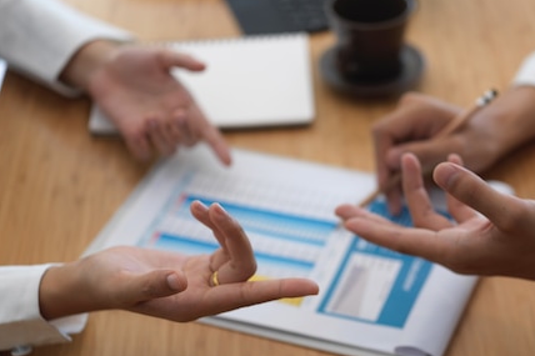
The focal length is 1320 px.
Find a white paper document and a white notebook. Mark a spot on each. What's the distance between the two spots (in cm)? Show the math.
White paper document: pixel (303, 245), depth ≈ 96.3 cm
White notebook: pixel (244, 81), depth ≈ 110.8 cm
Gap across the image ≈ 14.6 cm
Depth gap = 110.8 − 96.3 = 14.5 cm
Total distance = √(gap across the image² + depth gap²) = √(14.6² + 14.5²) = 20.6 cm
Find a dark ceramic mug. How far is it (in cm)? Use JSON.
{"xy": [369, 29], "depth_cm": 107.4}
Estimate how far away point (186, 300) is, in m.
0.85
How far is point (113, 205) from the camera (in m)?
1.00
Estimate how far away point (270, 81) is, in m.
1.11
